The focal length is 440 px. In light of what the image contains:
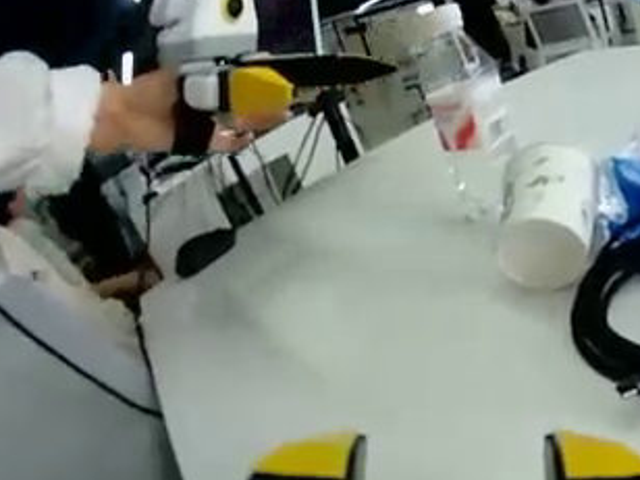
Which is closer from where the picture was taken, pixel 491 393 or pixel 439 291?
pixel 491 393

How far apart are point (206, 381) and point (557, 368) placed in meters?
0.252

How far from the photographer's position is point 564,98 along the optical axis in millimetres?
583

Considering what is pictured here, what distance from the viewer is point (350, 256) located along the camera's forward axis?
0.401 metres

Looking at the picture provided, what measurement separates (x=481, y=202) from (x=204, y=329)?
0.916 ft

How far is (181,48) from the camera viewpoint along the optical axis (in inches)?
11.93

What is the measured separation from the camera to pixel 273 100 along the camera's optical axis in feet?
0.808

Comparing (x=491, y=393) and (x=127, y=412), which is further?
(x=127, y=412)

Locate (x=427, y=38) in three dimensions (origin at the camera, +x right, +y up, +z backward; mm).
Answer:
(74, 156, -303)

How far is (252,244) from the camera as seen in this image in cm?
56.6

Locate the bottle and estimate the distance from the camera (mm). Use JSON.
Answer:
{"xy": [464, 115], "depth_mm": 301}

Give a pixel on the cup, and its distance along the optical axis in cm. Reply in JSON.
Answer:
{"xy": [547, 215], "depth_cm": 20.7}

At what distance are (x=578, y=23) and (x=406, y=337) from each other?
9.368 feet

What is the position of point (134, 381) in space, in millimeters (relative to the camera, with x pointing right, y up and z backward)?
(-177, -122, -359)

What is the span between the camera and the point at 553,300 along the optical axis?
0.723 feet

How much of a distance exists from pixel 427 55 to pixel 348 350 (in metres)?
0.227

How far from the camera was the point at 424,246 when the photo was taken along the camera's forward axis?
351mm

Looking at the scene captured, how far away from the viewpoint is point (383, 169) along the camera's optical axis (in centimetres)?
60.9

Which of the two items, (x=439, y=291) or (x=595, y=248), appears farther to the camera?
(x=439, y=291)
